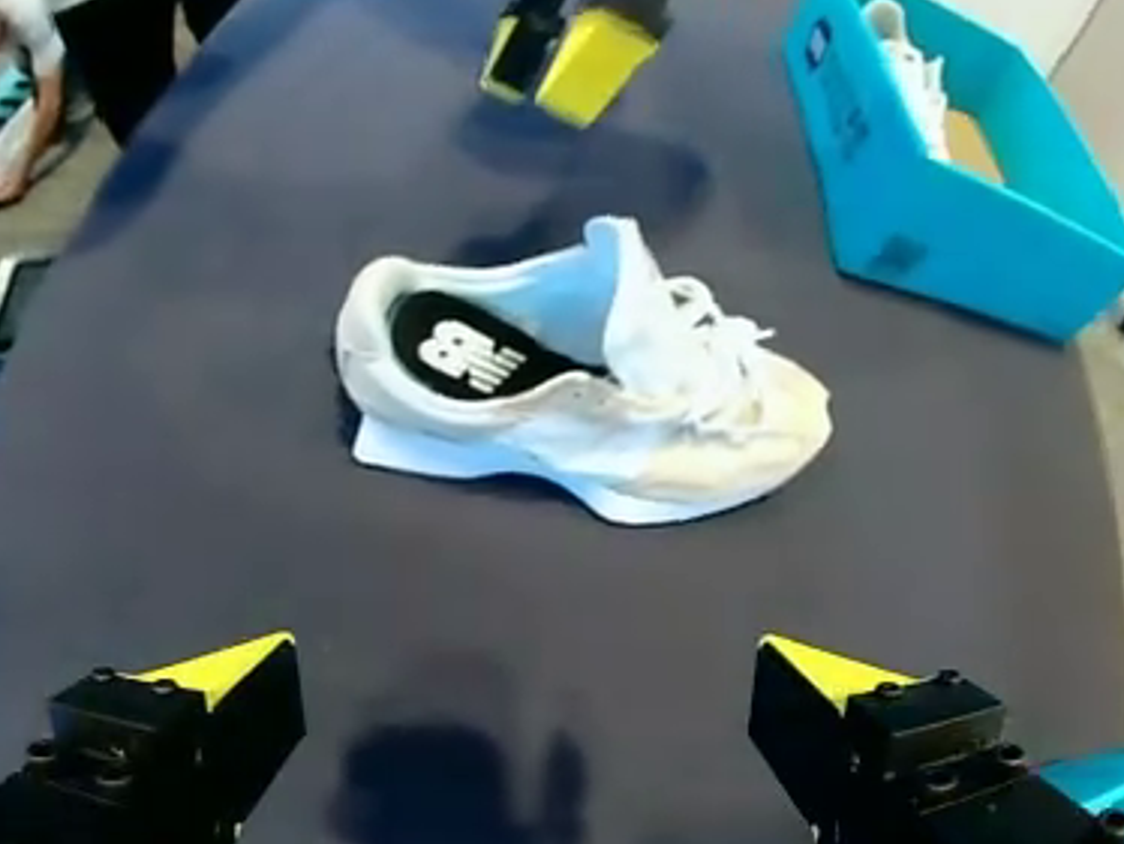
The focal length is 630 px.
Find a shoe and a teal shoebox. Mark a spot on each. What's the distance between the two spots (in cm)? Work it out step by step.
Shoe: at (563, 340), depth ≈ 35.4 cm
Teal shoebox: at (1017, 235), depth ≈ 37.6 cm
Gap across the image ≈ 38.1 cm
Depth gap = 37.6 - 35.4 = 2.2 cm
Straight-line distance = √(gap across the image² + depth gap²) = √(38.1² + 2.2²) = 38.2 cm
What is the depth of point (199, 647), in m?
0.312
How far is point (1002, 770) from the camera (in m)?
0.058
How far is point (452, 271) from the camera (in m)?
0.327
